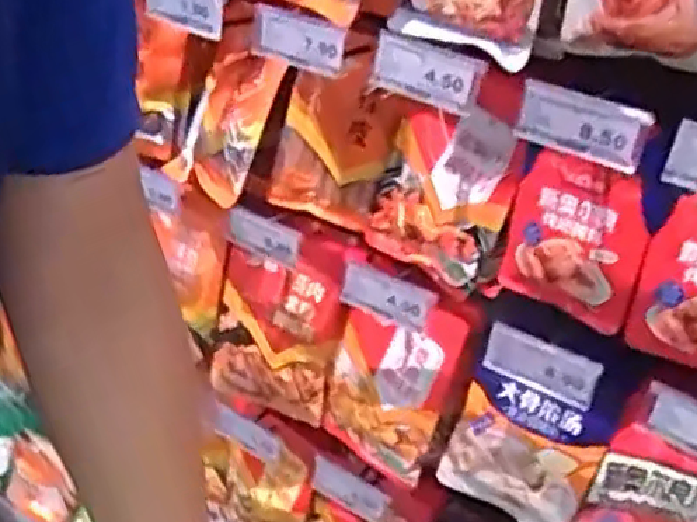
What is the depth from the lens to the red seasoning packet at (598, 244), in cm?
77.6
